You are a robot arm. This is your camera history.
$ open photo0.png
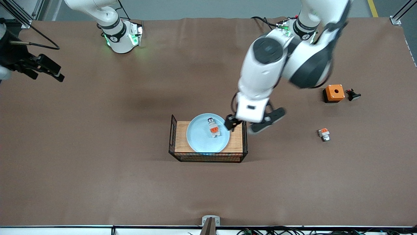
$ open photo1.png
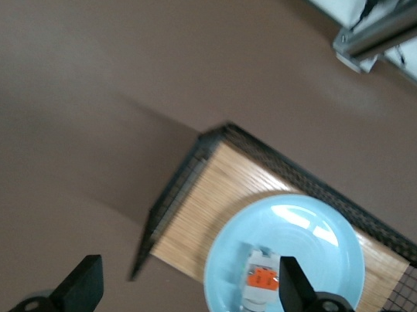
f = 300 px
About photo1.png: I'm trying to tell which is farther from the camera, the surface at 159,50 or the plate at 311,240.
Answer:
The surface at 159,50
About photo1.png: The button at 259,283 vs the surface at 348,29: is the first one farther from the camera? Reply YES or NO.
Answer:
NO
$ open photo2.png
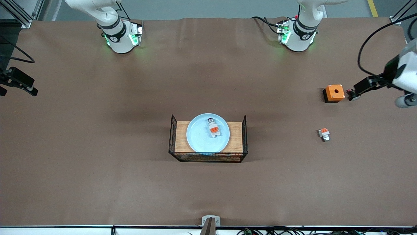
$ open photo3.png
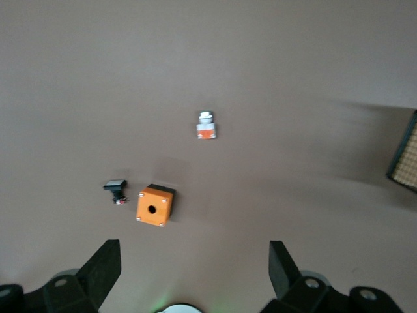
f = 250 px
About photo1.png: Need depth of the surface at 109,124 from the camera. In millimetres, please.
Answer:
480 millimeters
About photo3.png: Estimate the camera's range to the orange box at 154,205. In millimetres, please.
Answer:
600 millimeters
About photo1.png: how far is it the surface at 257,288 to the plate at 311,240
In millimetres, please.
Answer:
84 millimeters
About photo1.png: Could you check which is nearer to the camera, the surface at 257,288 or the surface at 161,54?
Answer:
The surface at 257,288
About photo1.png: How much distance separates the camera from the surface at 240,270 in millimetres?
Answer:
336 millimeters
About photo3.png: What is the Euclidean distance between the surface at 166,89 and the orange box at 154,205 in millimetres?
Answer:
279 millimeters
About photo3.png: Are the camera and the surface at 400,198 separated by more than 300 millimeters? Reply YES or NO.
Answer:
YES
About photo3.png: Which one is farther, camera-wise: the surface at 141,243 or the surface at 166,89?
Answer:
The surface at 141,243
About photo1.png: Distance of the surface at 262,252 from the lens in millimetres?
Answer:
337 millimeters
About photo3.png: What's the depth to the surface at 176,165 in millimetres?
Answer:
637 millimeters
